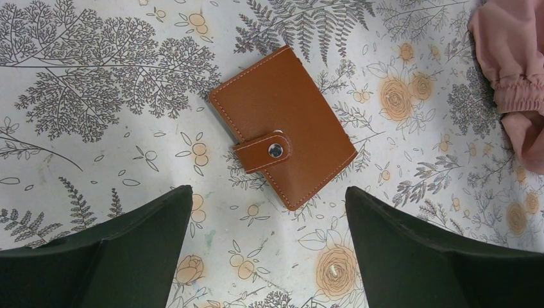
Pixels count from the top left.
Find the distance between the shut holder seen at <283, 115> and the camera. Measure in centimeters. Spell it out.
Twenty centimetres.
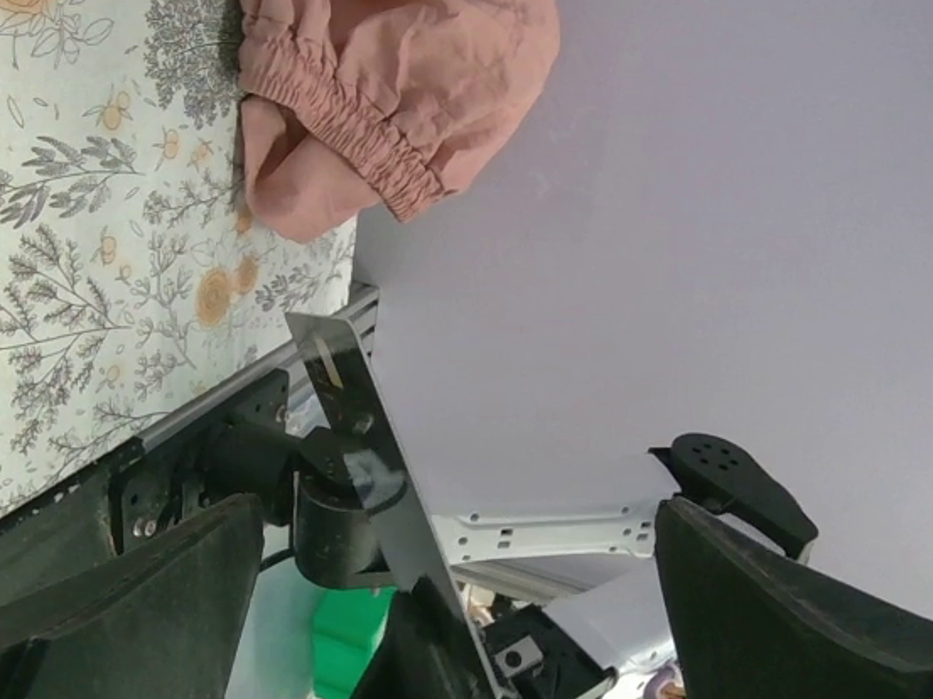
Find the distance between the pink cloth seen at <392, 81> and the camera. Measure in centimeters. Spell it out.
Forty-six centimetres.
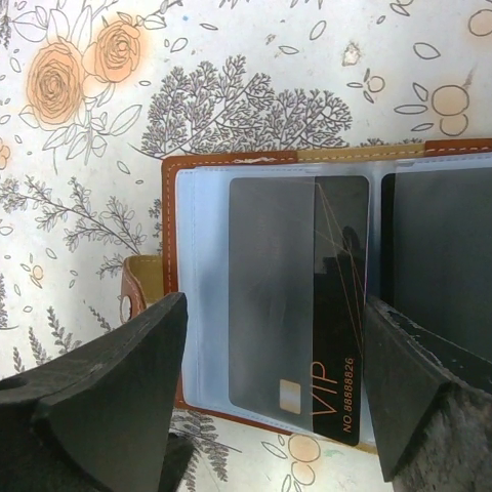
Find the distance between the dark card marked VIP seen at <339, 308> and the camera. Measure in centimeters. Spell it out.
Fourteen centimetres.
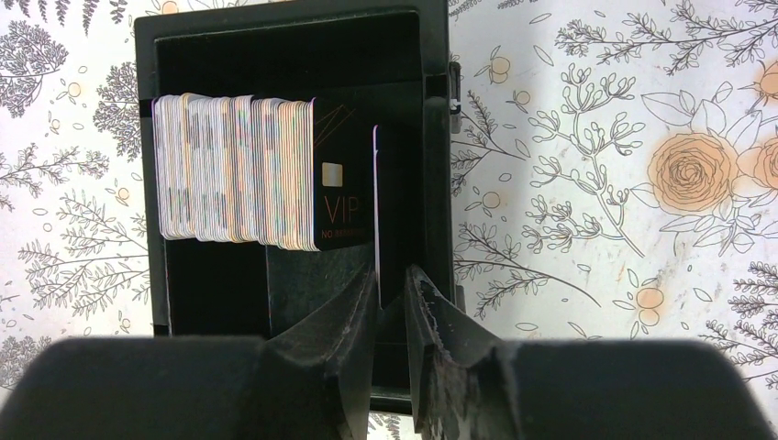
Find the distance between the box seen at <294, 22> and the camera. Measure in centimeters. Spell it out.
Fourteen centimetres.
